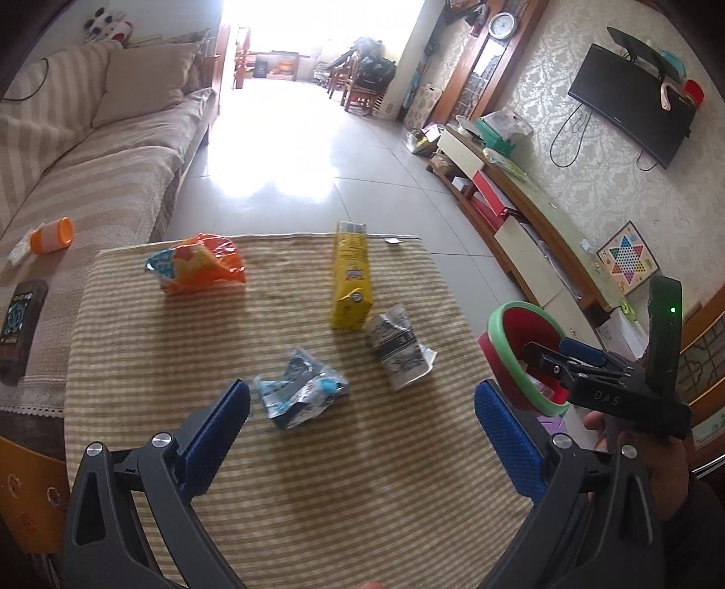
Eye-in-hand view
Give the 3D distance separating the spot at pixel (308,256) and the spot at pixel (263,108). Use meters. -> The segment joining the spot at pixel (308,256) and the spot at pixel (263,108) has a length of 2.48 m.
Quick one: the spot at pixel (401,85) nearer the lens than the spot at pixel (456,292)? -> no
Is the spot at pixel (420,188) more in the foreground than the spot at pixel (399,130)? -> yes
